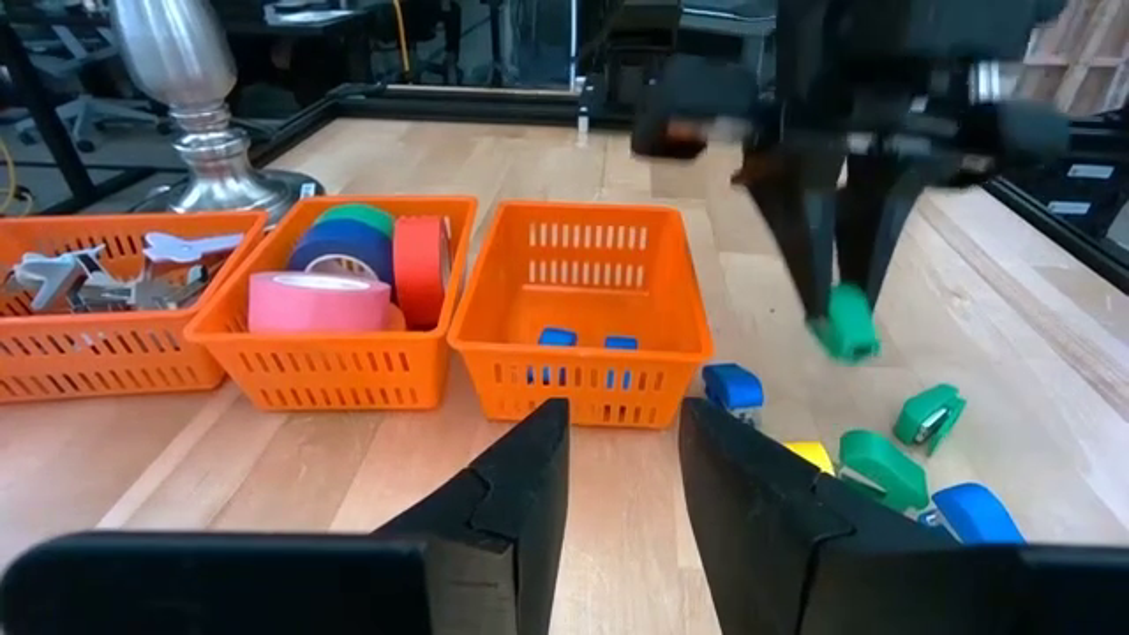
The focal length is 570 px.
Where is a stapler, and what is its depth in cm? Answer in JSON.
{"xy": [849, 327], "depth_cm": 25.0}
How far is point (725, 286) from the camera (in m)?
0.406
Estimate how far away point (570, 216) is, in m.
0.373
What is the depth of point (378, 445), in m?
0.278
